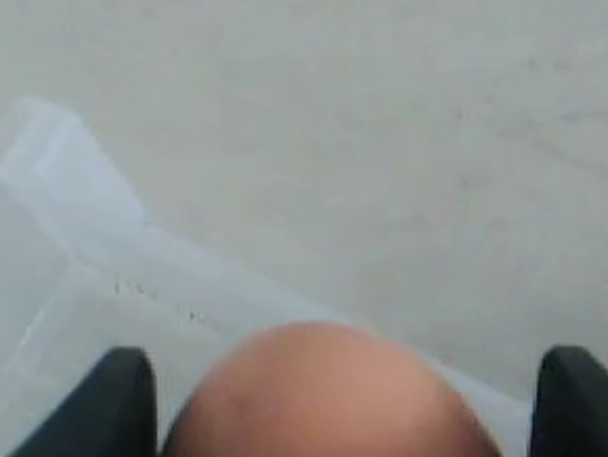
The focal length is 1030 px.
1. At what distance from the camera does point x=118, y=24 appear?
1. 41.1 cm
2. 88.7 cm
1
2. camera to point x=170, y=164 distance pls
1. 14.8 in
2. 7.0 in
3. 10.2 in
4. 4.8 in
1
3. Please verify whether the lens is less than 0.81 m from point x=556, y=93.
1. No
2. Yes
2
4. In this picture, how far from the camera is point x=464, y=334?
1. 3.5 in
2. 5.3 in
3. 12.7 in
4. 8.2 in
3
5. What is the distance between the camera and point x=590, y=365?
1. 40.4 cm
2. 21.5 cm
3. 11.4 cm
3
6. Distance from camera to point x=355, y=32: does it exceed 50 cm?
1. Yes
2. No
2
